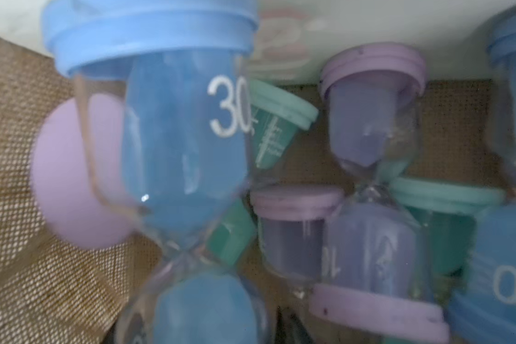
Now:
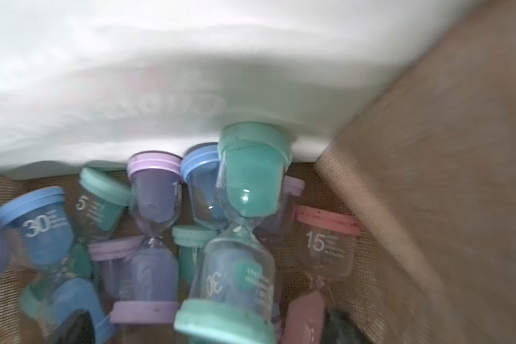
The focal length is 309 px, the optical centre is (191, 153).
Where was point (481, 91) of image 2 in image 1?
out of view
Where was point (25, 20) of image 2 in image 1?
out of view
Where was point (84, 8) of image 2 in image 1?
out of view
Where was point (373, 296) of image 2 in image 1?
out of view
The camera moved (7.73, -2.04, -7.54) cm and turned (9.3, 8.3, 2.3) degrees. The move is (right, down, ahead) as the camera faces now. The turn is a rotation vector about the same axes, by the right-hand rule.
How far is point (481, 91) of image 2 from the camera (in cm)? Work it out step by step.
Match in image 1: out of view, so can't triangulate
Depth ≈ 6.7 cm
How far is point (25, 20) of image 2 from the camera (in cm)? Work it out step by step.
Match in image 1: out of view, so can't triangulate
Depth ≈ 7.0 cm
